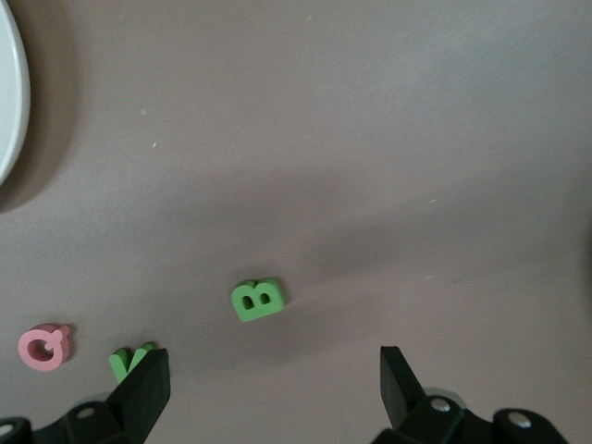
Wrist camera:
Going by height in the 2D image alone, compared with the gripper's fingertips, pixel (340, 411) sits lower.
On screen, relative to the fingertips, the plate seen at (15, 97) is higher.
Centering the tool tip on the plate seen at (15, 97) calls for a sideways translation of 0.155 m to the left.
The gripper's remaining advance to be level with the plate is 0.061 m.
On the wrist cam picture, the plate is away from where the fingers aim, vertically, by 0.128 m up.
